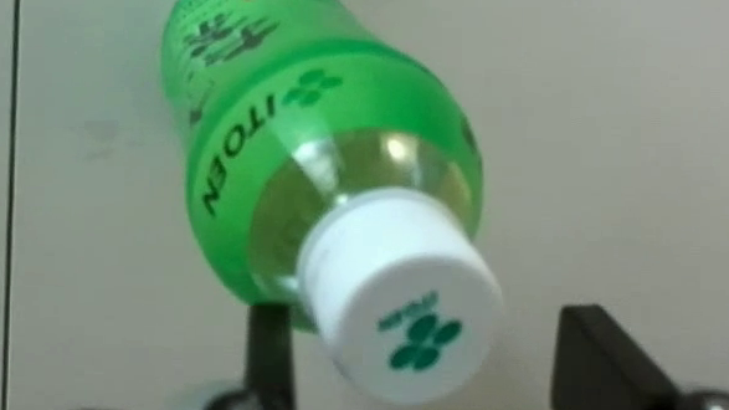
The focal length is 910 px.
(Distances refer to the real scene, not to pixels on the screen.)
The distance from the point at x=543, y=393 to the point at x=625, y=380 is 30.5 cm.
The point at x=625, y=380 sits 14.1 cm from the camera.
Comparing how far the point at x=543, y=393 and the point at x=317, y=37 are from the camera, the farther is the point at x=543, y=393.
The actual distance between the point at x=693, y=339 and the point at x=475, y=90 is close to 17.1 cm.
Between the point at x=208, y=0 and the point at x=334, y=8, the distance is 5.4 cm.
